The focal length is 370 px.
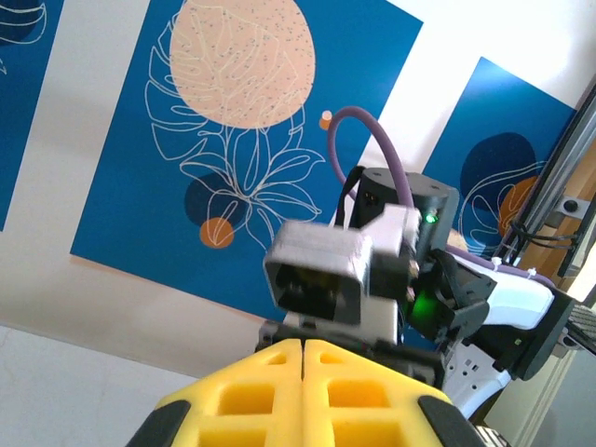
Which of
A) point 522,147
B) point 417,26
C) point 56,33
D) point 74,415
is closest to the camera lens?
point 74,415

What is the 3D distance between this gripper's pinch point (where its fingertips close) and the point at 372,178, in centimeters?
16.9

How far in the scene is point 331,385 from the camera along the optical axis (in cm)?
7.0

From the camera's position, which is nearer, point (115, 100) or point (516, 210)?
point (115, 100)

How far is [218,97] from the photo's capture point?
0.61 meters

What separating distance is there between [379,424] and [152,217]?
655mm

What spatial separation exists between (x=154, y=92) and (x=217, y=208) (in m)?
0.22

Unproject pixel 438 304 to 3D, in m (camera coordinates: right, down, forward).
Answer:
(0.102, 0.060, 0.266)

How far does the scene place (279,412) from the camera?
0.202 ft

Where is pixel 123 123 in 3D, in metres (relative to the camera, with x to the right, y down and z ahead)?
(-0.290, -0.165, 0.603)

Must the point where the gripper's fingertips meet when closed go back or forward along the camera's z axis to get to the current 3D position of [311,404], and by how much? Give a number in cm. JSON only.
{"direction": "back", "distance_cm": 3.0}

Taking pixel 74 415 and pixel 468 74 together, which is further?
pixel 468 74

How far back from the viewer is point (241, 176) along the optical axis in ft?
2.14

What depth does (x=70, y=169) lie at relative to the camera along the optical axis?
0.61 meters

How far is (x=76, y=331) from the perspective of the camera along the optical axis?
2.273 feet

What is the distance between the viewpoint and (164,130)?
0.61 meters

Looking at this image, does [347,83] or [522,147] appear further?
[522,147]

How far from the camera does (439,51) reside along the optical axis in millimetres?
638

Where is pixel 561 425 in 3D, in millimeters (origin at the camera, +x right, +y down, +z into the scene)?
(1181, 910, 1634)

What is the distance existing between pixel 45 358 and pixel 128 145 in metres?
0.37

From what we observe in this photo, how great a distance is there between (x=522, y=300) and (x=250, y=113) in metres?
0.48

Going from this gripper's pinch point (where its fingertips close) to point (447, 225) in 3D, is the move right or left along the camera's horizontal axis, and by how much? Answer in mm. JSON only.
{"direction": "right", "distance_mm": 102}

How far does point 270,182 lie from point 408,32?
350 mm

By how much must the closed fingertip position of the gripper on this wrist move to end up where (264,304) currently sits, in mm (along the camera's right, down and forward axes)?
(-70, 128, 636)

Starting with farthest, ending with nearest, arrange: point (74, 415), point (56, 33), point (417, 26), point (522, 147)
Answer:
point (522, 147)
point (417, 26)
point (56, 33)
point (74, 415)

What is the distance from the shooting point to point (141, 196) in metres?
0.64

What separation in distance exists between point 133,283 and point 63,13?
45.3 centimetres
